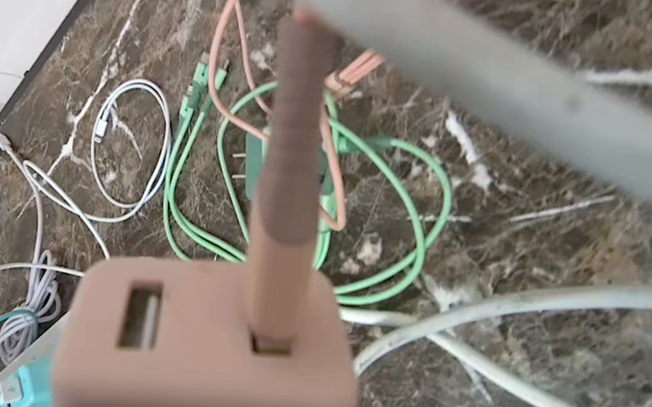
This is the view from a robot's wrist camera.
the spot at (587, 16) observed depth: 25.2 centimetres
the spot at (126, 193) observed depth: 38.0 centimetres
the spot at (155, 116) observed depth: 36.9 centimetres
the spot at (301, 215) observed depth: 6.2 centimetres
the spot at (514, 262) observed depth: 26.5 centimetres
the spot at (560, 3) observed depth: 25.6 centimetres
